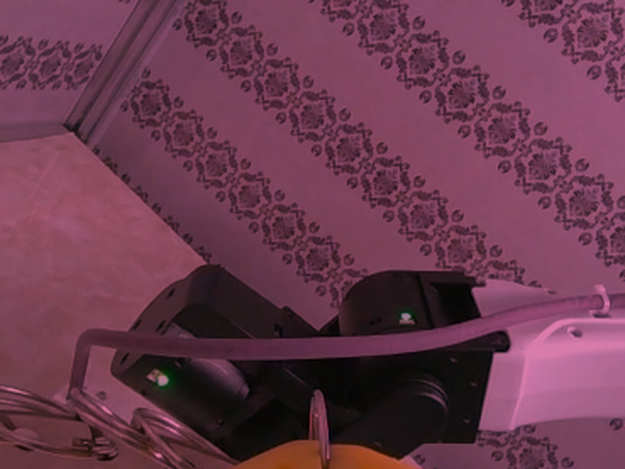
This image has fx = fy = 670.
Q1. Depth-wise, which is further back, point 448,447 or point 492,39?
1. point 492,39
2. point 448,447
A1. 2

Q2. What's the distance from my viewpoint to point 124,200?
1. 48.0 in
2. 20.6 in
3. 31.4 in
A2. 3

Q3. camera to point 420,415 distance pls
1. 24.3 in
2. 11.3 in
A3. 2

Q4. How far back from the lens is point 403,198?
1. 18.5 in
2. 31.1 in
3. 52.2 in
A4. 2

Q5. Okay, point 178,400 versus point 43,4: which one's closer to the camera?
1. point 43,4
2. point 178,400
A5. 2

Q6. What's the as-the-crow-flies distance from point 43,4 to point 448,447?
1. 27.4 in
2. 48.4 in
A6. 1

